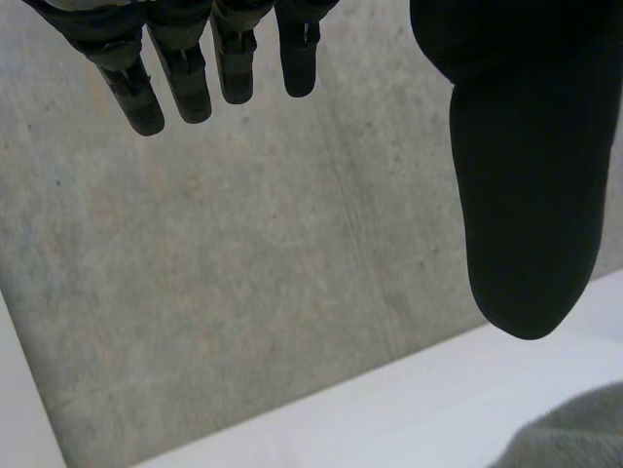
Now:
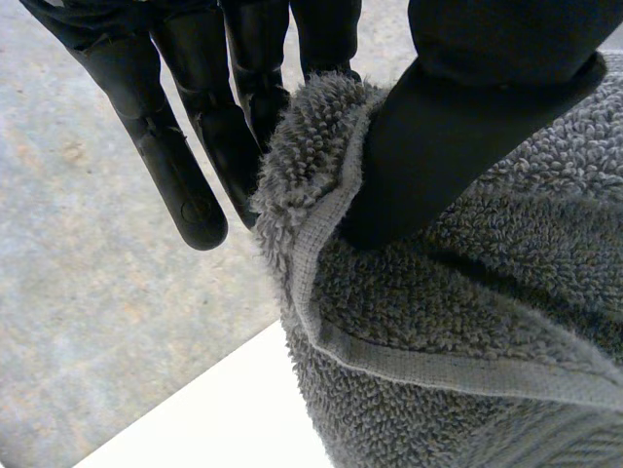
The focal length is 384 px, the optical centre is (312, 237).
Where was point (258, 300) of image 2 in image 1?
[321, 360]
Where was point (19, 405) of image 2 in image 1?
[88, 401]
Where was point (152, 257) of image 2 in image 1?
[235, 296]
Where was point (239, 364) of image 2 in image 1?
[291, 422]
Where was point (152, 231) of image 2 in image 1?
[241, 270]
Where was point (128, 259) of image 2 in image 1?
[213, 292]
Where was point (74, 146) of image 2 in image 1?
[194, 178]
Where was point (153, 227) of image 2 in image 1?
[243, 267]
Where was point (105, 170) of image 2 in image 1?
[215, 205]
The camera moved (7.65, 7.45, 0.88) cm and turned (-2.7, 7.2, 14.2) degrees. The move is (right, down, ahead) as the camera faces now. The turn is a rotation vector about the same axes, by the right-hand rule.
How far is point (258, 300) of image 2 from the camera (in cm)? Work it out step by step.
In image 1: (321, 360)
Lens distortion: small
With the camera's turn undone = (321, 360) rotated by (2.7, -7.2, -14.2) degrees = (301, 341)
Disparity in x = 301 - 258 = 43 px
Pixels from centre = 301 - 312 = -11 px
Depth = (focal length * move right - pixels from centre * move ahead) / disparity = (384 * 7.65 - (-11) * 0.88) / 43 = (2937.6 - (-9.68)) / 43 = 2947.28 / 43 = 68.5 cm
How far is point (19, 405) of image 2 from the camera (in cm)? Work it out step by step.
In image 1: (88, 401)
Lens distortion: small
With the camera's turn undone = (88, 401) rotated by (2.7, -7.2, -14.2) degrees = (74, 450)
Disparity in x = 74 - 19 = 55 px
Pixels from centre = 74 - 312 = -238 px
Depth = (focal length * move right - pixels from centre * move ahead) / disparity = (384 * 7.65 - (-238) * 0.88) / 55 = (2937.6 - (-209.44)) / 55 = 3147.04 / 55 = 57.2 cm
